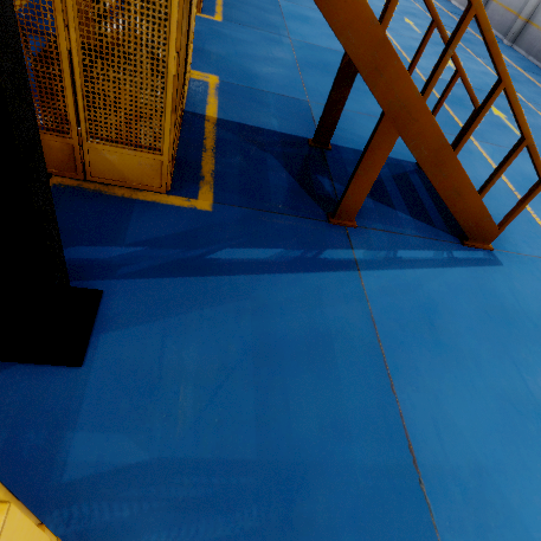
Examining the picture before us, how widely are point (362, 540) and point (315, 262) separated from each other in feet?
9.68

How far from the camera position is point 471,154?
857 centimetres

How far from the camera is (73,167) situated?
4601 mm

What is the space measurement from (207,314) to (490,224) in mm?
4470

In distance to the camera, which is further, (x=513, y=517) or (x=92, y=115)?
(x=92, y=115)

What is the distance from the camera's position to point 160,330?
3521mm

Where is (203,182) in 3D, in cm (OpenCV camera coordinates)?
(-95, -120, 531)

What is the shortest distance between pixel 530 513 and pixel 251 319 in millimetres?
3016

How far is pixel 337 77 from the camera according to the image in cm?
616

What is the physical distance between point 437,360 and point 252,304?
2129 mm

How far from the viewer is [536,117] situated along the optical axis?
11.9 meters

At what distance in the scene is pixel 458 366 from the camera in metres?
4.21

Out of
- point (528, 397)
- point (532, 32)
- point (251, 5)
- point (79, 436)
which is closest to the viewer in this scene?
point (79, 436)

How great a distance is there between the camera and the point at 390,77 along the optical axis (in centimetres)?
415

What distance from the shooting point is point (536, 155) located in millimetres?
4969

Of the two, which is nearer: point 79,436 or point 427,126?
point 79,436

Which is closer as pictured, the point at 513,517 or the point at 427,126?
the point at 513,517

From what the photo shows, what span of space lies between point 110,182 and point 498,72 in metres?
4.53

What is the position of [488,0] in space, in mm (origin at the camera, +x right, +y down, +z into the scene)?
(11322, -14001, 21265)

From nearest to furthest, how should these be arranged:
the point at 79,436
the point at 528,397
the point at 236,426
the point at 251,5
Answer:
the point at 79,436
the point at 236,426
the point at 528,397
the point at 251,5

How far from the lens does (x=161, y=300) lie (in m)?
3.77

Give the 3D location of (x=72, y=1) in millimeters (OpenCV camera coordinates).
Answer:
(-1767, -2379, 3482)

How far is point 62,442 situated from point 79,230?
2313 millimetres
